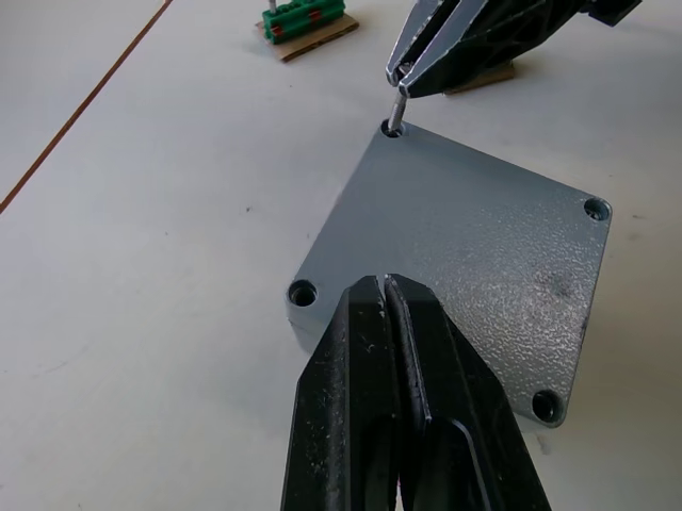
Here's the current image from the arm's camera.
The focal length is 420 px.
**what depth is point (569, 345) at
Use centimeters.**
~10.5 cm

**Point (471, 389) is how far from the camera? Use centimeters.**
~6.3 cm

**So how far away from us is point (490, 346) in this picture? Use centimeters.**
~10.2 cm

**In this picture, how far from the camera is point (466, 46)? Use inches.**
~4.5 in

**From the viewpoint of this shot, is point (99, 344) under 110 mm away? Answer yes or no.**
no

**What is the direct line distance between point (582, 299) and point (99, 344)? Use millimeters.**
~163 mm

